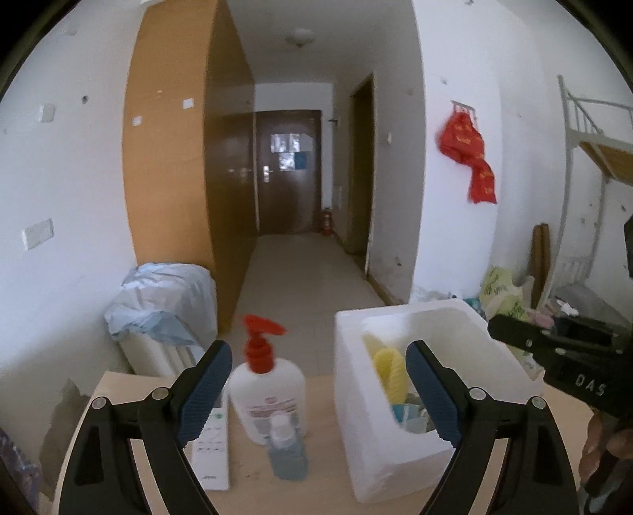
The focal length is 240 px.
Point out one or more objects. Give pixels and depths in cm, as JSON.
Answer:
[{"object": "white foam box", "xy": [350, 369], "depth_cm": 20.4}, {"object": "white remote", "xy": [212, 448], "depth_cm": 23.1}, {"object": "red pump", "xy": [260, 355], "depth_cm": 20.1}, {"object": "blue-and-white mask", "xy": [412, 420], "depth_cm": 18.4}, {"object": "wooden table", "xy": [253, 479], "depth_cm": 21.2}]

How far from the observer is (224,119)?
1.490 metres

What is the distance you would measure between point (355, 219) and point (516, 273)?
1871mm

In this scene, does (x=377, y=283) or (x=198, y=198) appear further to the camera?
(x=377, y=283)

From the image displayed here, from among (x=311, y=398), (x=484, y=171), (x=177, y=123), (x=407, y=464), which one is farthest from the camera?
(x=484, y=171)

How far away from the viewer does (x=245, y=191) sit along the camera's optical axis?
260.3cm

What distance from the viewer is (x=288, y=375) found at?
0.218 metres

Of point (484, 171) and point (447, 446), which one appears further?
point (484, 171)

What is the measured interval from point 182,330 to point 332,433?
0.976 metres

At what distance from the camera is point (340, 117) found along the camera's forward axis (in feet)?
9.192

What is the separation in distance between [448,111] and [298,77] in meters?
2.733

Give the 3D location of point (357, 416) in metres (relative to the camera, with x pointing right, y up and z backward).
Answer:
(0.035, -0.123, -0.187)

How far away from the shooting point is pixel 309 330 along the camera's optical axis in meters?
1.708

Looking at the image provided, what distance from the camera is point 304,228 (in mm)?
3926

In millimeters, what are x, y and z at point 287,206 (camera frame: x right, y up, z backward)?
(-489, 1083, -3737)

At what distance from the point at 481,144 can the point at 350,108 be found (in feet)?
5.867

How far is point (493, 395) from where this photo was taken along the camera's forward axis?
0.627 ft

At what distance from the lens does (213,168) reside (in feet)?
4.420
